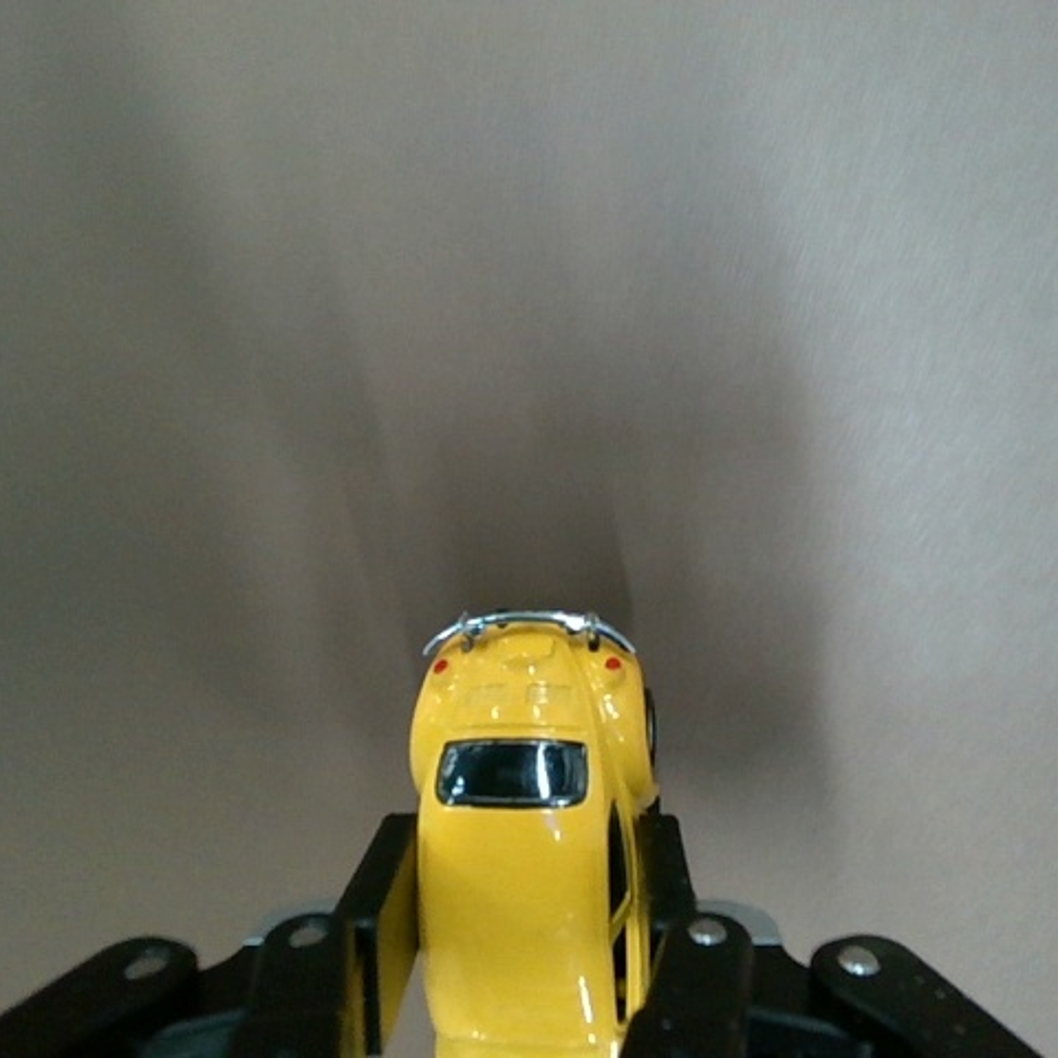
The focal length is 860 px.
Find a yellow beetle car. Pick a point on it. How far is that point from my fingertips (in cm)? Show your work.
Where the fingertips would meet: pixel (528, 861), depth ≈ 16.4 cm
Yellow beetle car: pixel (534, 717), depth ≈ 14.5 cm
Ahead = object depth - fingertip depth = 14.5 - 16.4 = -1.9 cm
Right of the fingertips ≈ 0.2 cm
Down from the fingertips ≈ -3.2 cm
Distance = √(ahead² + right² + down²) = √((-1.9)² + 0.2² + (-3.2)²) = 3.7 cm
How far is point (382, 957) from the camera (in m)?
0.128
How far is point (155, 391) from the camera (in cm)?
18.7
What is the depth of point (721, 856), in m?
0.190
